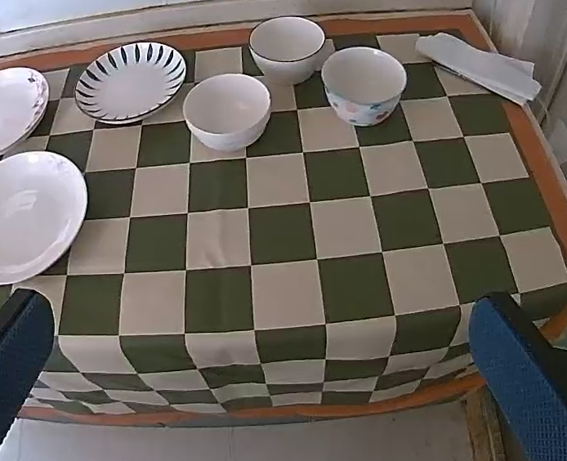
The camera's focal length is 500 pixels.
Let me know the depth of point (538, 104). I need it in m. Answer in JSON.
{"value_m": 0.799}

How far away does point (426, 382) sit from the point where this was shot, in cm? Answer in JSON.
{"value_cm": 72.6}

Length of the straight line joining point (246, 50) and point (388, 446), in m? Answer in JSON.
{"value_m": 1.008}

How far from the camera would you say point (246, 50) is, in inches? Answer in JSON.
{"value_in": 31.4}

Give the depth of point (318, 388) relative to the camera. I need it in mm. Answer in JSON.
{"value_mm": 702}

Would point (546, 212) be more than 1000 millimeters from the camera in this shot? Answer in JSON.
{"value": false}

